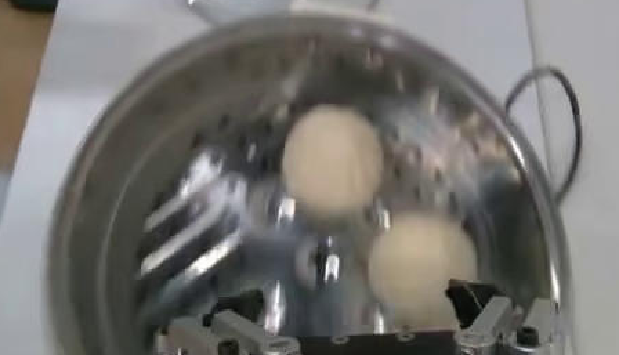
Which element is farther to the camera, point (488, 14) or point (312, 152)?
point (488, 14)

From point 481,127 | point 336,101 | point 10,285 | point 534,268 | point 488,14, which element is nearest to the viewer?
point 534,268

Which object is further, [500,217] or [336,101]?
[336,101]

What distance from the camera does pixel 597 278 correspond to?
1.618ft

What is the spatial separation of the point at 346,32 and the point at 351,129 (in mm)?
66

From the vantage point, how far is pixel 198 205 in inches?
12.85

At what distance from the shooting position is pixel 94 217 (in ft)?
0.911

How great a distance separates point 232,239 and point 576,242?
16.00 inches

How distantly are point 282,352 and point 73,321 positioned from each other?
143mm

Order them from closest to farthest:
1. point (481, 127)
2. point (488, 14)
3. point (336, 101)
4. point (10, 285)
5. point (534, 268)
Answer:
point (534, 268)
point (481, 127)
point (336, 101)
point (10, 285)
point (488, 14)

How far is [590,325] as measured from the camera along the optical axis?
47.7 cm

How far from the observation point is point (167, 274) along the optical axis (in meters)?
0.310

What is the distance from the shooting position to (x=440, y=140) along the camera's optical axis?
0.336 meters

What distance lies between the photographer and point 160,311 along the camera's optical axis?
0.302 m

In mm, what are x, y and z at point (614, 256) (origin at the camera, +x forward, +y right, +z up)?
(506, 354, -91)

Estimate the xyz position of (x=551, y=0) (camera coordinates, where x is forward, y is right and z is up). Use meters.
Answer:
(0.615, 0.335, 0.244)

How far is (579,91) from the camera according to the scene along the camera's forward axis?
575mm

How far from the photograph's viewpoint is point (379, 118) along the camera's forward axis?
13.77 inches

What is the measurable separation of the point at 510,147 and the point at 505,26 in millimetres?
385

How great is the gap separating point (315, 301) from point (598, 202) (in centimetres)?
40.4

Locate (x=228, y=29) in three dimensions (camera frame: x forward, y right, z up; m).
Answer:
(0.304, -0.053, 0.097)

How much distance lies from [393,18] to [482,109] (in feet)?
1.047

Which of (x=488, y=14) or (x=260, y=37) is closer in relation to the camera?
(x=260, y=37)
